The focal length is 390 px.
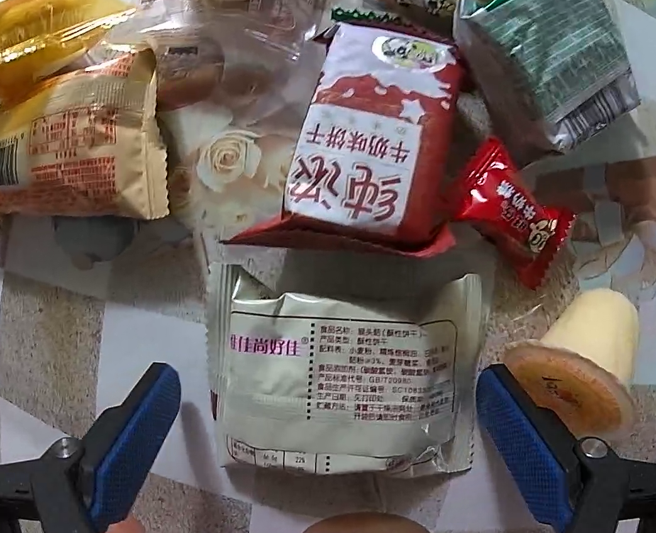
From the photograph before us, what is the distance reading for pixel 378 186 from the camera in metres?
0.10

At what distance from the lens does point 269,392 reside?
0.10 meters

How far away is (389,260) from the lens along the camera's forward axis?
0.12 meters

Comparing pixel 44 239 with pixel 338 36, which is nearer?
pixel 338 36

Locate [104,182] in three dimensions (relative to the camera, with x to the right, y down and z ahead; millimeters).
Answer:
(-69, -26, 103)

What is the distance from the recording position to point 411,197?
95mm

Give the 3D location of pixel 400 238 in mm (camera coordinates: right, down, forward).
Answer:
(18, -7, 96)

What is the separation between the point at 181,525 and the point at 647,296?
0.20 m

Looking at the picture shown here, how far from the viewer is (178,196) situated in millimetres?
127

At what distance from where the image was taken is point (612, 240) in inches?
4.52

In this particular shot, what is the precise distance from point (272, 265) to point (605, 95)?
124mm

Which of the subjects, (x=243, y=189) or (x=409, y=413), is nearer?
(x=409, y=413)

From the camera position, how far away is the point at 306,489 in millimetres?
117

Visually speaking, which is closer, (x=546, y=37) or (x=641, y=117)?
(x=546, y=37)

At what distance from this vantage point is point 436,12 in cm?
10.7

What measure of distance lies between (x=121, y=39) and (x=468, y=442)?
0.21m

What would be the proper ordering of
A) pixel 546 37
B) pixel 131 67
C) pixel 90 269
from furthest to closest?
pixel 90 269
pixel 131 67
pixel 546 37

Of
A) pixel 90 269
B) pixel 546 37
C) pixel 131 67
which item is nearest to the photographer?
pixel 546 37

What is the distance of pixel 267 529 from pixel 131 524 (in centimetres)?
6.1

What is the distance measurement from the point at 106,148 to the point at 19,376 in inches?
4.51

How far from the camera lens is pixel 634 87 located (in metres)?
0.09

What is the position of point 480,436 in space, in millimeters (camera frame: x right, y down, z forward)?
(51, 58, 115)

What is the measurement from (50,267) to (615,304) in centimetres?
20.4
